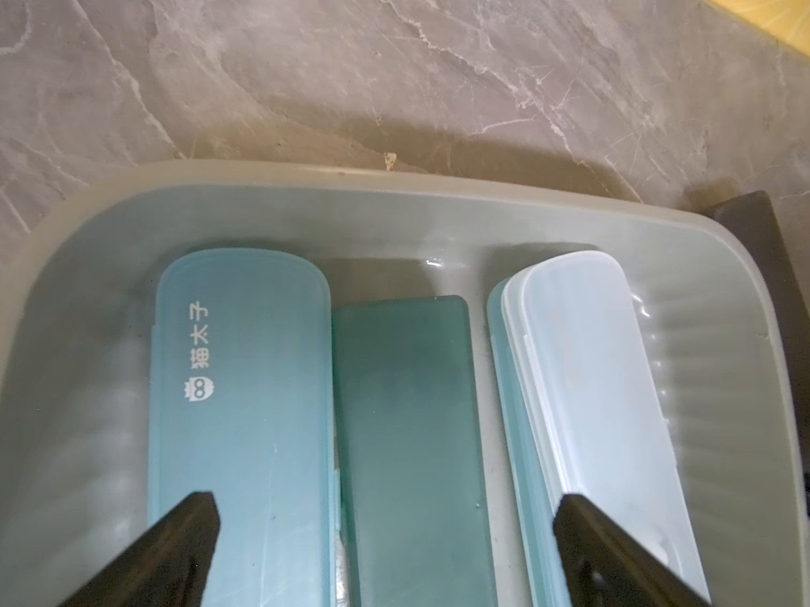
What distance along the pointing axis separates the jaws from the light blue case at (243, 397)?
Roughly 5.9 centimetres ahead of the tips.

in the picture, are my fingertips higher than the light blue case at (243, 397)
No.

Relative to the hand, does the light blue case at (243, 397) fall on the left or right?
The answer is left.

